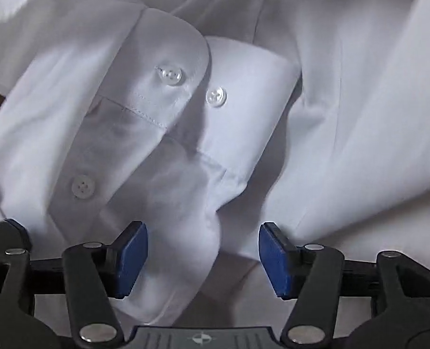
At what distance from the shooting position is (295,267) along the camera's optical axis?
0.357 feet

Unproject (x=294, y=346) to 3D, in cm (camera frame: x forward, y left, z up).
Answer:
(6.1, -1.5, -3.3)

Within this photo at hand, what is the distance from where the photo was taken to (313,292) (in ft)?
0.269

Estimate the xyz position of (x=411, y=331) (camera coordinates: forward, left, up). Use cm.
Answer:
(6.0, -4.1, -3.4)

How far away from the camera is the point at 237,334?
66mm

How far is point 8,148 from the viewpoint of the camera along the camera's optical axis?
0.157 meters

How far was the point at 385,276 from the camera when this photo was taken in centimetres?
8.6

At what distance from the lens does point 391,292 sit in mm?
76

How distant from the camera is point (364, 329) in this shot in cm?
6.5

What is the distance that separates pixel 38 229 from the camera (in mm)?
140

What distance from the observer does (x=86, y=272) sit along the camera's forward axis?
0.286 feet

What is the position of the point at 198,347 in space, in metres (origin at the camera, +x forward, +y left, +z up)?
(0.061, 0.003, -0.033)
